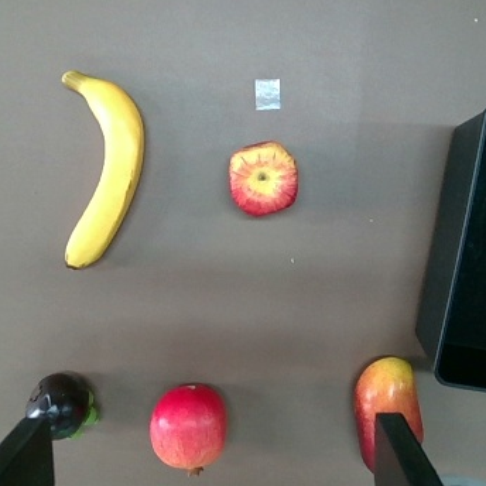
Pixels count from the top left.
To bring the elongated fruit at (x=386, y=387) into line with the stationary gripper, toward which side of the picture should it be moved?
left
camera frame: the location of the elongated fruit at (x=386, y=387) relative to the apple at (x=262, y=168), as left/right, up/down, forward/back distances? (in inches)
right by 4.8 inches, then down by 8.2 inches, then forward by 1.6 inches
